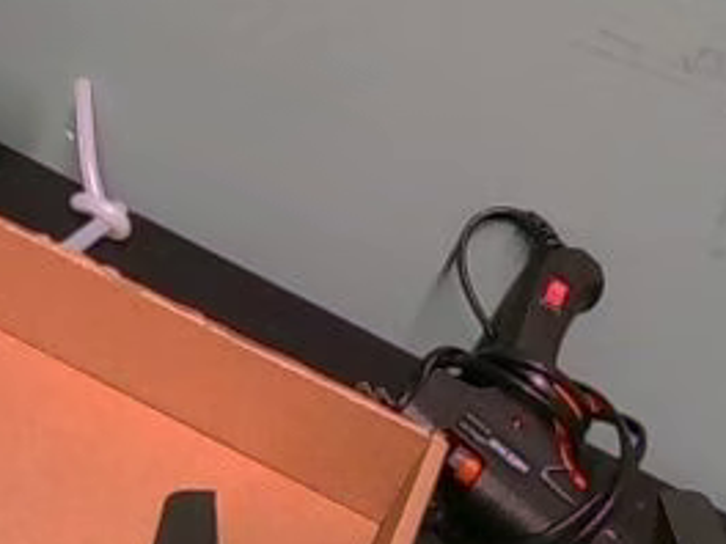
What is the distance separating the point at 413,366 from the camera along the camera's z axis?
43.1cm

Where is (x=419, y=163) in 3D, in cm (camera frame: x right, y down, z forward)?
(2.2, -4.2, 41.4)

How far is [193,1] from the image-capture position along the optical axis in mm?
419

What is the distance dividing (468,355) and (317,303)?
102 millimetres

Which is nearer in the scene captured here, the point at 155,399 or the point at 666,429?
the point at 155,399

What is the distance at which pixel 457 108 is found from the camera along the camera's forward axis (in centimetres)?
40.0

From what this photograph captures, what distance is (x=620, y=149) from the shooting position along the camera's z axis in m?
0.386

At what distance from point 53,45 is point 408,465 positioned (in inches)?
9.29

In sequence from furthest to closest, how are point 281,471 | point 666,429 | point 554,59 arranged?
point 666,429 → point 554,59 → point 281,471

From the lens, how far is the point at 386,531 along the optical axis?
0.321 m

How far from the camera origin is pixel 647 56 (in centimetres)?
37.0

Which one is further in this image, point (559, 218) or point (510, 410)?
point (559, 218)

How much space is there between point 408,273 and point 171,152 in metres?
0.110

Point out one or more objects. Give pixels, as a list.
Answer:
- white plastic tie (94, 177)

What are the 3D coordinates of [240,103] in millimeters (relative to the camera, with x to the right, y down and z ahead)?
(-48, -68, 429)

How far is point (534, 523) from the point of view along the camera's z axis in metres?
0.338

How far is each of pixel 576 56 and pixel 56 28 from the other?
0.214 meters

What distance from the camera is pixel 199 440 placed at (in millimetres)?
354
